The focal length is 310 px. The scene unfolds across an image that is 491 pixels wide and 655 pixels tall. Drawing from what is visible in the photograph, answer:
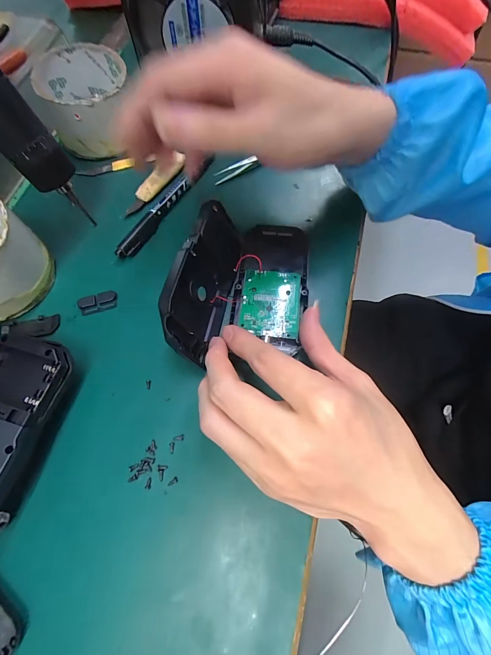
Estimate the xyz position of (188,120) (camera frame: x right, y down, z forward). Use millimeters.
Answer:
(-33, -117, 178)

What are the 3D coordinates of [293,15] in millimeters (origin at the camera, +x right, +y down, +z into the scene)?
(59, -388, 390)

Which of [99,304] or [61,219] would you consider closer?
[99,304]

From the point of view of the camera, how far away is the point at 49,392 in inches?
7.61

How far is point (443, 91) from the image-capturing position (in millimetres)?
203

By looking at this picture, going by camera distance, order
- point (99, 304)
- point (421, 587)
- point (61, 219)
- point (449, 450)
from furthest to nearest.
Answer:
point (449, 450), point (61, 219), point (99, 304), point (421, 587)

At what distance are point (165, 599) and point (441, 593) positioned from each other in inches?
5.97

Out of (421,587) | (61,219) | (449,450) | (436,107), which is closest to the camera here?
(421,587)

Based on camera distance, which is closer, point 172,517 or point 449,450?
point 172,517

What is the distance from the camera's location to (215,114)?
0.591 ft

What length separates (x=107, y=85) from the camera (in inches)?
12.38

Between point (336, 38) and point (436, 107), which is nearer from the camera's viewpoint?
point (436, 107)

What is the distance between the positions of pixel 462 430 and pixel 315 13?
523 millimetres

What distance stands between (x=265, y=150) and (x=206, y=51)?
0.057 metres

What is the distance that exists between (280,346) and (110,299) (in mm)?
140

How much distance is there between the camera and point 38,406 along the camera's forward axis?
18.8 cm

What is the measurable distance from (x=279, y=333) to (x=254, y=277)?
5.1 cm

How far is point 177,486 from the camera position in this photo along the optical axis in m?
0.199

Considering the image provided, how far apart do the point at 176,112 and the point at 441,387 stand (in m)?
0.368

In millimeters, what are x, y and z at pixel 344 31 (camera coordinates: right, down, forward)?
(123, -367, 389)

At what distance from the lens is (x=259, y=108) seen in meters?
0.177

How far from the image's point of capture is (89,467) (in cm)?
20.3

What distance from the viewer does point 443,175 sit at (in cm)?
23.2
